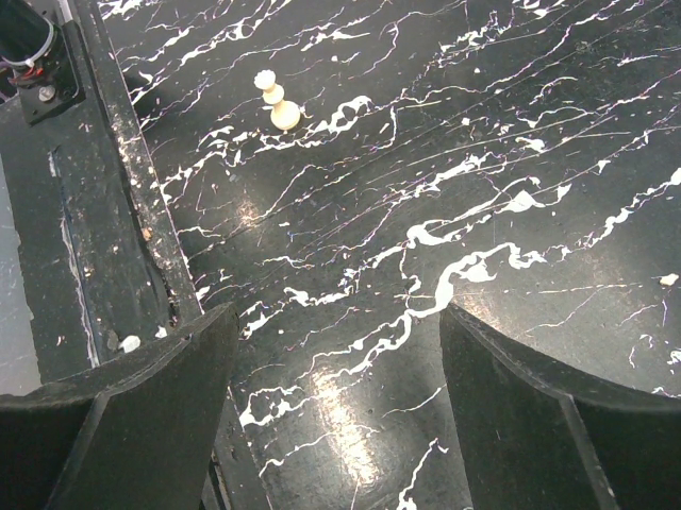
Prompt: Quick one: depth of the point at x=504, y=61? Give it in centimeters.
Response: 33.7 cm

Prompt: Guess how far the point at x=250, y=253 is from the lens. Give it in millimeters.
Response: 339 mm

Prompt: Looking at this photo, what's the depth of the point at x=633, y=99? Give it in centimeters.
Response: 30.4 cm

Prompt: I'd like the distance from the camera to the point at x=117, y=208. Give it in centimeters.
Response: 38.9 cm

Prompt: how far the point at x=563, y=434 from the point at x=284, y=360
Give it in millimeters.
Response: 256 mm

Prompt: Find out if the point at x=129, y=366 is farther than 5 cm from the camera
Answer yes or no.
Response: Yes

